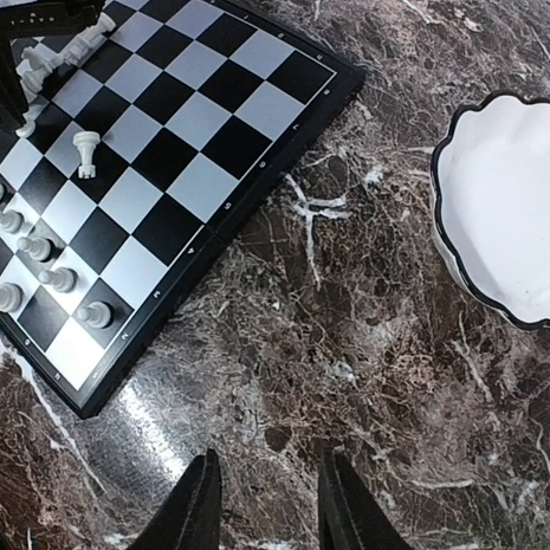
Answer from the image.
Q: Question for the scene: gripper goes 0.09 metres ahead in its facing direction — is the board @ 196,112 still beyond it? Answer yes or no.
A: yes
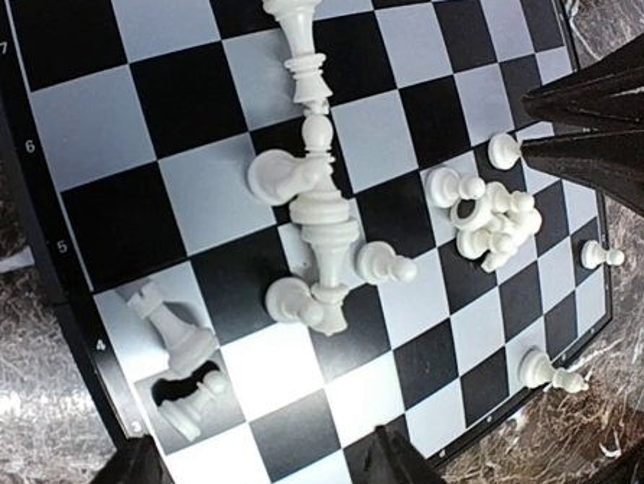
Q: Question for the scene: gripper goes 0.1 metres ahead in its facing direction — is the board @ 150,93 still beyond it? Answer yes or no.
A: no
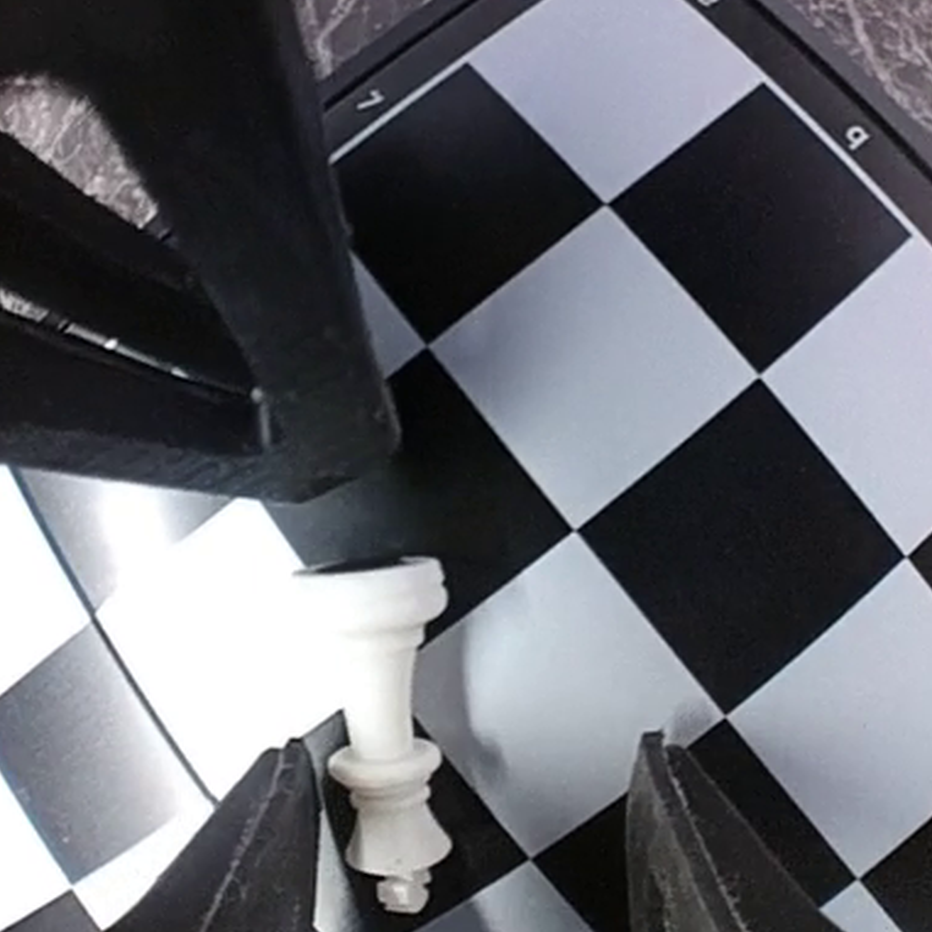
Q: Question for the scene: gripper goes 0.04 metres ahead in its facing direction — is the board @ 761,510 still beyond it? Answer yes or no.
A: no
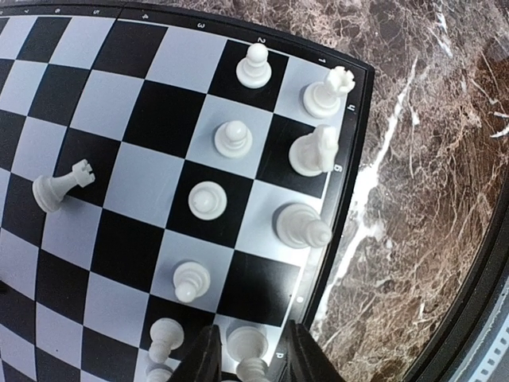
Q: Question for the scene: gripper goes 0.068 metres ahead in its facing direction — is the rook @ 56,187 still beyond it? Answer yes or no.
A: no
